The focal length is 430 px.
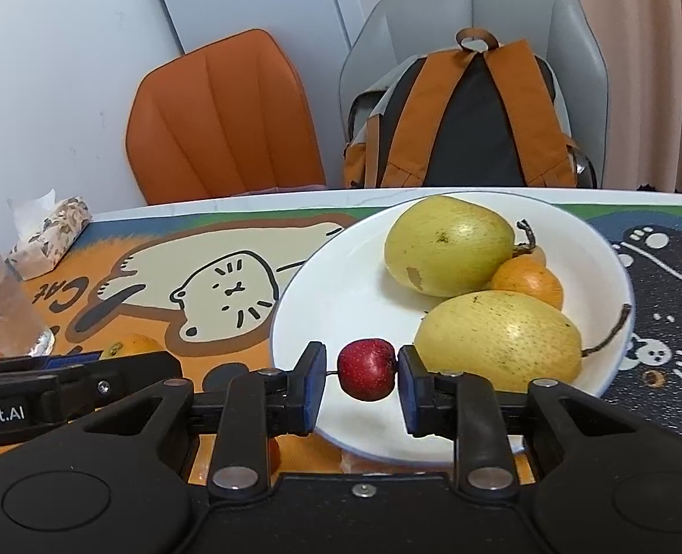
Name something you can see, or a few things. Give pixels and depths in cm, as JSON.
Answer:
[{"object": "small red fruit", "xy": [368, 368], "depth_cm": 12.7}]

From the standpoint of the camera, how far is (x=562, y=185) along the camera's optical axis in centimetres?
50.8

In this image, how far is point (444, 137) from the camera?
1.882 feet

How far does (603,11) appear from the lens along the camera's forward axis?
933 mm

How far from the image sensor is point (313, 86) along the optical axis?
0.995 m

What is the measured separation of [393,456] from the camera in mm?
175

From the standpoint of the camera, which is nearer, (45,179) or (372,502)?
(372,502)

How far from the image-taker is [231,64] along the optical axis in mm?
937

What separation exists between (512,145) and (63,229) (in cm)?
67.1

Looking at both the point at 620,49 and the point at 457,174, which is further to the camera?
the point at 620,49

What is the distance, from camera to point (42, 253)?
1.734ft

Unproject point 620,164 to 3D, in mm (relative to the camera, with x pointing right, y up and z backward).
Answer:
(958, 377, -1232)

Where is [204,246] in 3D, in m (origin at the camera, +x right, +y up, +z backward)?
(-0.147, 0.032, -0.450)

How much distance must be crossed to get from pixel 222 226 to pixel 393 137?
29.2 centimetres

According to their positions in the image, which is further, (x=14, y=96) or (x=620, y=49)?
(x=620, y=49)

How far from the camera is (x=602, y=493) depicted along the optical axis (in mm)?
48

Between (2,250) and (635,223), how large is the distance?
102.0 centimetres

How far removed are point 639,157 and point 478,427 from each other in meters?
1.572
